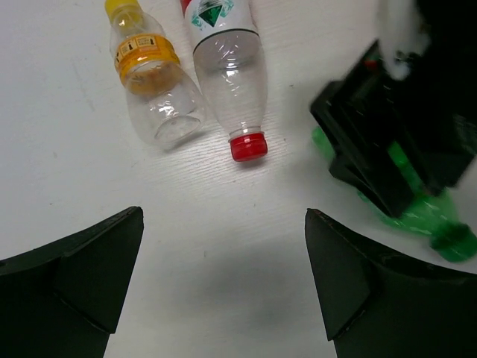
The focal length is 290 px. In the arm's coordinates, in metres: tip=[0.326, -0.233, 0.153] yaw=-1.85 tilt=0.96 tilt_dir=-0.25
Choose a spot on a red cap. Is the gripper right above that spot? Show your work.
Red cap: pixel (248, 147)
Where the gripper would land: (234, 209)
Gap right in the picture ≈ 0.014 m
Gap up in the picture ≈ 0.054 m
Picture right, in the arm's axes = (cos(yaw), sin(yaw)) = (cos(-1.85), sin(-1.85)) = (-0.276, -0.961)
Picture up, in the arm's axes = (-sin(yaw), cos(yaw)) = (0.961, -0.276)
Move = gap right × picture right + gap up × picture up = 0.014 × (-0.276, -0.961) + 0.054 × (0.961, -0.276) = (0.048, -0.028) m
Target = tip + move = (0.326, -0.233) + (0.048, -0.028) = (0.374, -0.261) m
Length of the move = √(0.048² + (-0.028)²) = 0.056 m
Lined up (within 0.02 m)? 0.056 ≥ 0.02, so no
